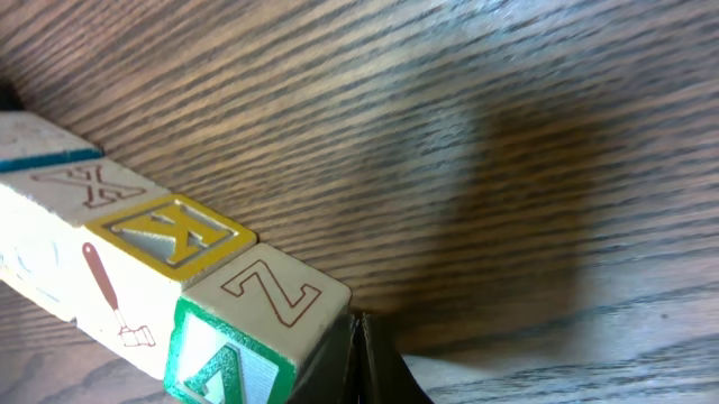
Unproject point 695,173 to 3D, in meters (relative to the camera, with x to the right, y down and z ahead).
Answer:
(0.061, -0.005, 0.065)

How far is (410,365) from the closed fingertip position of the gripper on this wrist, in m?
0.018

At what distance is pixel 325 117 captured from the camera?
0.086 m

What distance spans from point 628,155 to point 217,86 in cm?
9.4

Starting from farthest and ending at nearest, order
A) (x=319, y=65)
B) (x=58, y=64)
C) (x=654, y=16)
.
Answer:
(x=58, y=64)
(x=319, y=65)
(x=654, y=16)

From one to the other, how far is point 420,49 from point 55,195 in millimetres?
95

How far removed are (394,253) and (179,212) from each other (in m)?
0.060

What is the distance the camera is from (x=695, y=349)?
7.3 cm

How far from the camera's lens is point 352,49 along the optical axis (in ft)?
0.263

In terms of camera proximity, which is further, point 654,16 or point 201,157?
point 201,157

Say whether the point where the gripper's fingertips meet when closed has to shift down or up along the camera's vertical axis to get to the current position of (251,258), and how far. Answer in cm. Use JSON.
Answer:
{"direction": "up", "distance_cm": 2.0}

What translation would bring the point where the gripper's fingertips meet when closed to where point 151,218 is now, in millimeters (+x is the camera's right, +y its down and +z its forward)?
(-54, -30, 0)

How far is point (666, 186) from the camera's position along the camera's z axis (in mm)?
67

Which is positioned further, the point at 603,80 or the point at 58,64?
the point at 58,64

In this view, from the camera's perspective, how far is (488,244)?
0.082 meters

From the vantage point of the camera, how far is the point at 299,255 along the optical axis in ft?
0.328

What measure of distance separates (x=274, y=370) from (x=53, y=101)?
11.3cm

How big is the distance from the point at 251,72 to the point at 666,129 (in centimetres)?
8.8

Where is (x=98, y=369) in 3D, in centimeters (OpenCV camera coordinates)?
(-10.7, 7.0, 14.9)

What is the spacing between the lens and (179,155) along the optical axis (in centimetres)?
10.4

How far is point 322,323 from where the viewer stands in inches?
3.28

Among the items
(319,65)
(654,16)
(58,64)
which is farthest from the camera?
(58,64)

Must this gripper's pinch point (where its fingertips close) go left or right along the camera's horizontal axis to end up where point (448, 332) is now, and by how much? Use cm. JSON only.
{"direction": "right", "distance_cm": 2.3}

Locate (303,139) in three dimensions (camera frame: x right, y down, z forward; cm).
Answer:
(-1.3, -1.5, 9.0)

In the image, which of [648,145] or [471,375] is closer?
[648,145]

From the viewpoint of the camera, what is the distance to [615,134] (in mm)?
68

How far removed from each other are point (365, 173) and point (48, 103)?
0.109m
